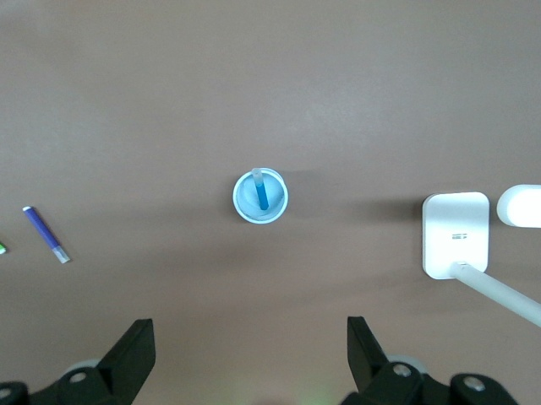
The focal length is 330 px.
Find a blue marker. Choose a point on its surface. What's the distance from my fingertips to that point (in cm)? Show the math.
Where the fingertips would meet: at (250, 322), depth ≈ 16.4 cm
Blue marker: at (30, 213), depth ≈ 64.0 cm
Forward = object depth - fingertip depth = 64.0 - 16.4 = 47.6 cm
Right of the fingertips ≈ -46.6 cm
Down from the fingertips ≈ -4.1 cm
Distance = sqrt(forward^2 + right^2 + down^2) = sqrt(47.6^2 + (-46.6)^2 + (-4.1)^2) = 66.7 cm
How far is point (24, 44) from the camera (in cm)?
60.1
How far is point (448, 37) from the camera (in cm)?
57.9
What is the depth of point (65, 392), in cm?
9.6
